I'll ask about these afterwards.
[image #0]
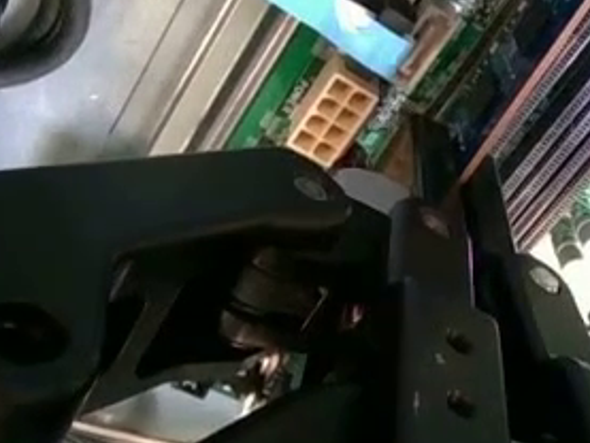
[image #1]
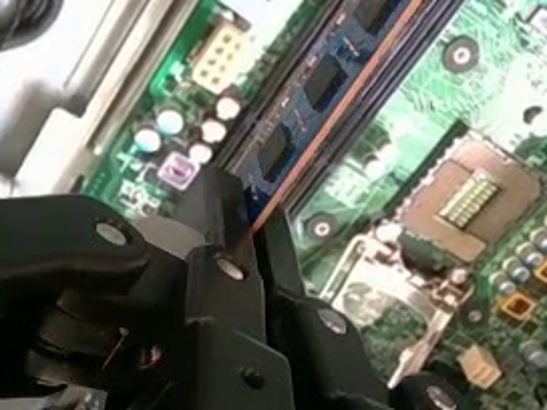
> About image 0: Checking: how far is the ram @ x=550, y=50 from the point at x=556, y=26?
0.5 cm.
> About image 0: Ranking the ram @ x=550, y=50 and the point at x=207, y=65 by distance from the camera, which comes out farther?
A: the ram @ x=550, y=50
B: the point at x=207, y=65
B
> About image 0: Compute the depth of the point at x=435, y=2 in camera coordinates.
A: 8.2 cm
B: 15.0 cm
B
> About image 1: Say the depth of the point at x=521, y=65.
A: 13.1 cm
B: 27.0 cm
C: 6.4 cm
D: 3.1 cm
B
